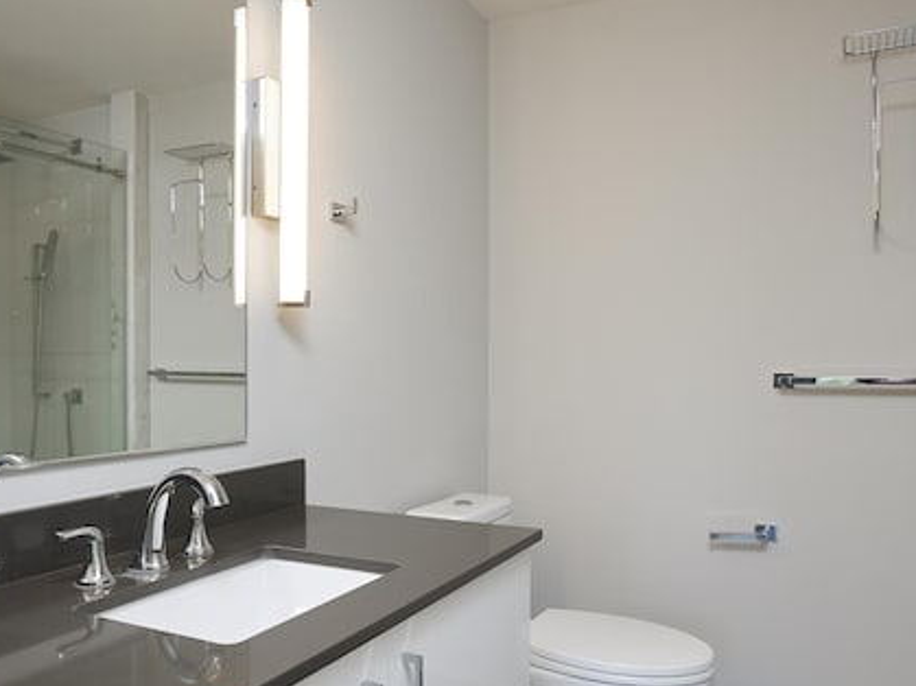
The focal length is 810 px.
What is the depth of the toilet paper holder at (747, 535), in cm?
246.7
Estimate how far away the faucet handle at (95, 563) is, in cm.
124.5
